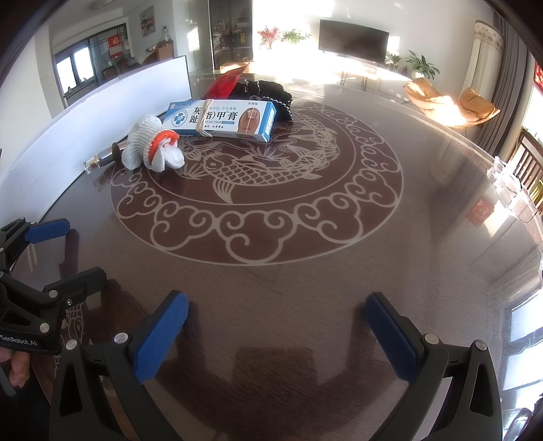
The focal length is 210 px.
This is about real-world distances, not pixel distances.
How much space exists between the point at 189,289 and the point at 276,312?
5.4 centimetres

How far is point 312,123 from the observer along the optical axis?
0.247 metres

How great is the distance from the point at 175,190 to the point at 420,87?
2195 millimetres

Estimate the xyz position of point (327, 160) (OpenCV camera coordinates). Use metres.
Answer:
(0.052, -0.071, 0.194)

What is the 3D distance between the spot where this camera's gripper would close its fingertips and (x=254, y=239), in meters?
0.036

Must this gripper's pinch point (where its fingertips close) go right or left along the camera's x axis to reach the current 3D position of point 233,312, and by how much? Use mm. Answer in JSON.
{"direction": "left", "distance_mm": 24}

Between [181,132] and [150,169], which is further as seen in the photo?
[181,132]

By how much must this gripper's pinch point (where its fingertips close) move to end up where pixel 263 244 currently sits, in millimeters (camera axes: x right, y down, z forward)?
(-8, -29, 7)

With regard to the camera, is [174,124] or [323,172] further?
[174,124]

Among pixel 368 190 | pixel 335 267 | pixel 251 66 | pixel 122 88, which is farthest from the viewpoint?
pixel 251 66

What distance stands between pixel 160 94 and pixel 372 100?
0.416 m

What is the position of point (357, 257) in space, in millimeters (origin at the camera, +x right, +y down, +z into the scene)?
(55, 17, 130)

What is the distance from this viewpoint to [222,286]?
118mm

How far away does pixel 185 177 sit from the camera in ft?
0.583

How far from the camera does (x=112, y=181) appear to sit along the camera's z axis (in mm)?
182

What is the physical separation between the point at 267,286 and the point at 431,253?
0.422ft

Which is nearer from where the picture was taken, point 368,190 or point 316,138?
point 368,190

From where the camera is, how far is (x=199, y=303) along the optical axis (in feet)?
0.364

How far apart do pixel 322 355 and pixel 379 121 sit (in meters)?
0.333

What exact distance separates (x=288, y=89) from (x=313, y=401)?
1.511ft

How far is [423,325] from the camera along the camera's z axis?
9.9 cm

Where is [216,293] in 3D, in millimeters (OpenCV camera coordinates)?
(-34, 36, 115)

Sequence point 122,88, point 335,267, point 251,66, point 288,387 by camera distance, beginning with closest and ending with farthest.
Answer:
point 288,387 < point 335,267 < point 122,88 < point 251,66

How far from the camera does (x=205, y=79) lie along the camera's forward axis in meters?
0.455

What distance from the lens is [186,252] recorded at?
0.131 metres

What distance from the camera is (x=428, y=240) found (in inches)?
5.44

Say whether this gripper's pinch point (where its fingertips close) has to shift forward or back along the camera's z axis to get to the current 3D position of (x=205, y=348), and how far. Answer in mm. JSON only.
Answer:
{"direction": "back", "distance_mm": 34}
